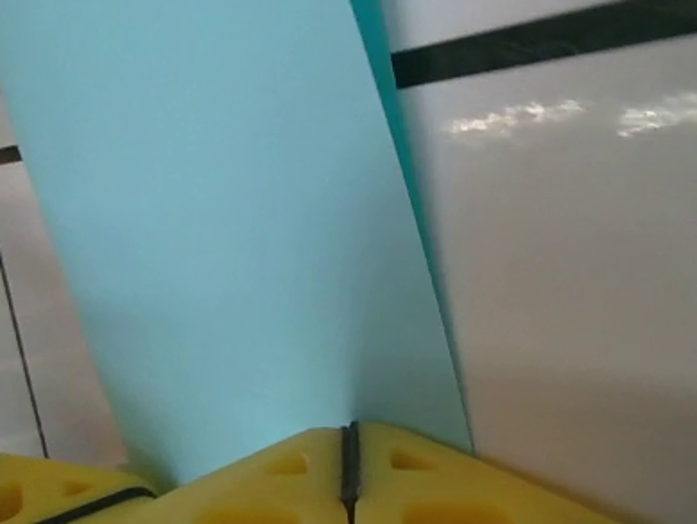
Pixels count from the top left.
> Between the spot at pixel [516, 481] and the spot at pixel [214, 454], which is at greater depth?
spot at pixel [214, 454]
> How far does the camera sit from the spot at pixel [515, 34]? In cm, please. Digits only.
6.5
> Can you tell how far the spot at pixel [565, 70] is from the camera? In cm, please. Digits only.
6.3
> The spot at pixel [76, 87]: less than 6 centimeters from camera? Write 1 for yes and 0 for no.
0
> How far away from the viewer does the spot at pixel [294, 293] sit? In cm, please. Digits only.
10.0
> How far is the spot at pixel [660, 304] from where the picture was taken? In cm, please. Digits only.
6.3
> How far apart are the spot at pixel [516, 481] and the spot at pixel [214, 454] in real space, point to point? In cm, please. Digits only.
7.0
